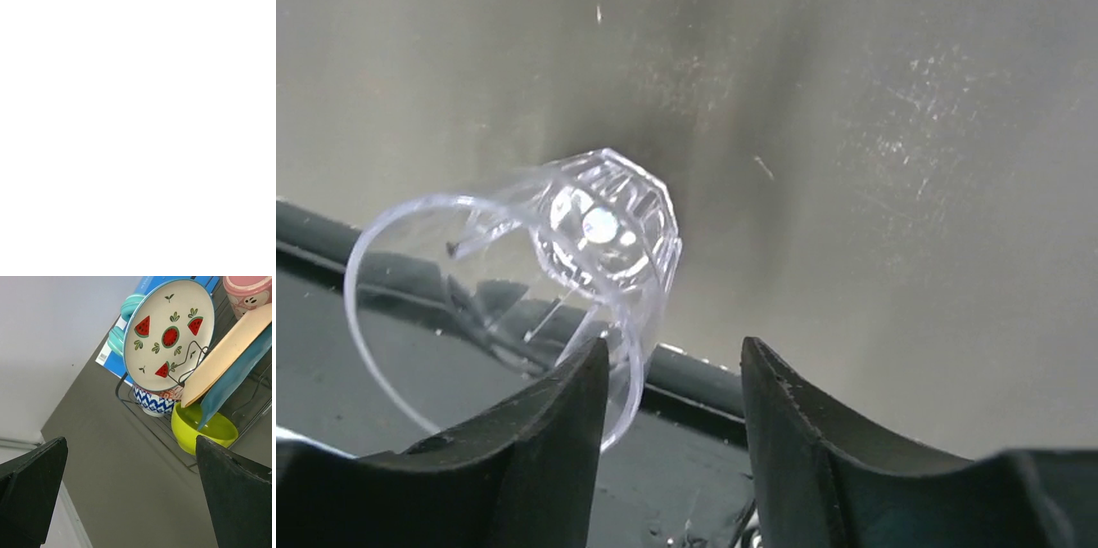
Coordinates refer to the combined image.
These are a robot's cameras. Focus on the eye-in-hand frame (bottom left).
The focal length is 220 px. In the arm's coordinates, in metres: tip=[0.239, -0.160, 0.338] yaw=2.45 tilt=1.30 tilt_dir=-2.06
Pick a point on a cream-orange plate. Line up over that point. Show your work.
Cream-orange plate: at (233, 349)
Where the gripper would land: (237, 474)
Offset right in the picture ≈ 0.058 m
Offset up in the picture ≈ 0.125 m
Picture right, in the arm's axes = (cos(yaw), sin(yaw)) = (cos(2.45), sin(2.45)) = (-0.770, 0.638)
Picture up, in the arm's axes = (-sin(yaw), cos(yaw)) = (-0.638, -0.770)
Move = offset right · picture right + offset up · picture up = 0.058 · (-0.770, 0.638) + 0.125 · (-0.638, -0.770) = (-0.124, -0.059) m
Target = tip + move = (0.239, -0.160) + (-0.124, -0.059) = (0.115, -0.219) m
Distance to move = √((-0.124)² + (-0.059)²) = 0.137 m
Lined up to begin with (within 0.02 m)? 0.137 ≥ 0.02, so no
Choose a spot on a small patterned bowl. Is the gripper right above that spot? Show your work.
Small patterned bowl: at (154, 402)
Where the gripper would land: (237, 474)
Offset right in the picture ≈ -0.091 m
Offset up in the picture ≈ 0.121 m
Picture right, in the arm's axes = (cos(yaw), sin(yaw)) = (cos(2.45), sin(2.45)) = (-0.770, 0.638)
Picture up, in the arm's axes = (-sin(yaw), cos(yaw)) = (-0.638, -0.770)
Move = offset right · picture right + offset up · picture up = -0.091 · (-0.770, 0.638) + 0.121 · (-0.638, -0.770) = (-0.007, -0.151) m
Target = tip + move = (0.239, -0.160) + (-0.007, -0.151) = (0.232, -0.311) m
Distance to move = √((-0.007)² + (-0.151)²) = 0.151 m
Lined up (within 0.02 m)? 0.151 ≥ 0.02, so no
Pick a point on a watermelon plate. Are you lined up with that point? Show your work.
Watermelon plate: at (168, 332)
Where the gripper would land: (237, 474)
Offset right in the picture ≈ -0.048 m
Offset up in the picture ≈ 0.243 m
Picture right, in the arm's axes = (cos(yaw), sin(yaw)) = (cos(2.45), sin(2.45)) = (-0.770, 0.638)
Picture up, in the arm's axes = (-sin(yaw), cos(yaw)) = (-0.638, -0.770)
Move = offset right · picture right + offset up · picture up = -0.048 · (-0.770, 0.638) + 0.243 · (-0.638, -0.770) = (-0.118, -0.218) m
Target = tip + move = (0.239, -0.160) + (-0.118, -0.218) = (0.121, -0.378) m
Distance to move = √((-0.118)² + (-0.218)²) = 0.248 m
Lined up (within 0.02 m)? 0.248 ≥ 0.02, so no
